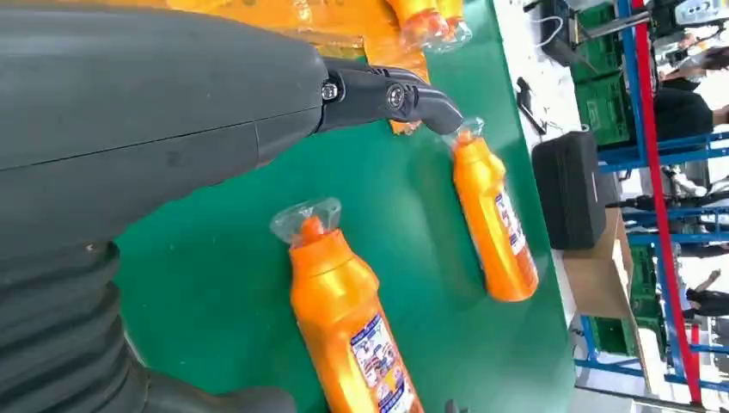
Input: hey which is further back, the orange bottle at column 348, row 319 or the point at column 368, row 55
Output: The point at column 368, row 55 is deeper.
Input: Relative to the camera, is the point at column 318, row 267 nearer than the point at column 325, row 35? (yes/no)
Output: Yes.
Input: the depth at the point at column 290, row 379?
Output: It's about 30.7 cm away.
